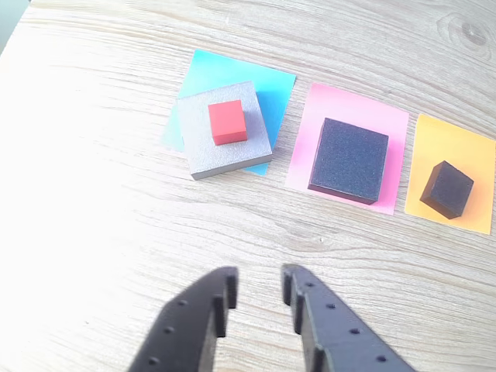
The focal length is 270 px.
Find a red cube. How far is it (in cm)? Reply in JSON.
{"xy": [228, 121], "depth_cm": 30.6}
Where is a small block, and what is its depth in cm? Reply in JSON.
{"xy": [446, 189], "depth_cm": 32.1}
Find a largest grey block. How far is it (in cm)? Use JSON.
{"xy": [224, 152], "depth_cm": 31.8}
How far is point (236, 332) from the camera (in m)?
0.30
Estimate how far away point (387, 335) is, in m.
0.30
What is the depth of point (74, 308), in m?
0.30
